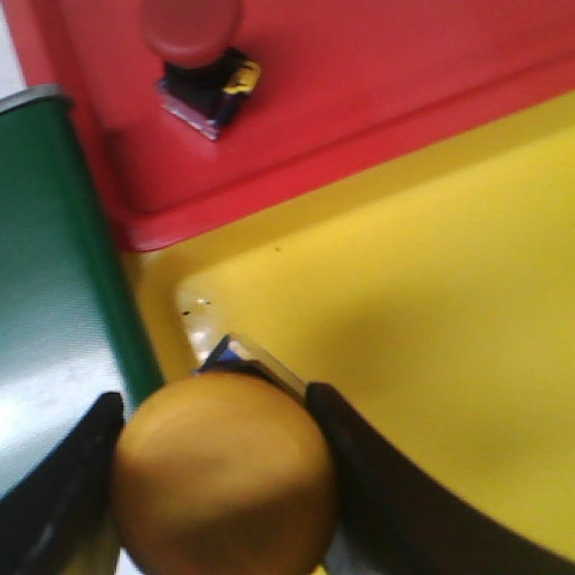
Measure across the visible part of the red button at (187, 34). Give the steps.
Physical size: about 3.3 cm
Endpoints: (144, 34), (235, 34)
Size in the image = 235 - 144 = 91 px
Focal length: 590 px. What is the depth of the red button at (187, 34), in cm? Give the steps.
Distance = focal length * physical size / size in the image = 590 * 3.3 / 91 = 21.4 cm
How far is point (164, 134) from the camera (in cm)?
28.6
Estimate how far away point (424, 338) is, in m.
0.271
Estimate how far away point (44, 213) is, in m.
0.215
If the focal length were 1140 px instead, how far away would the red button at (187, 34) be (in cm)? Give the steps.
Distance = focal length * physical size / size in the image = 1140 * 3.3 / 91 = 41.3 cm
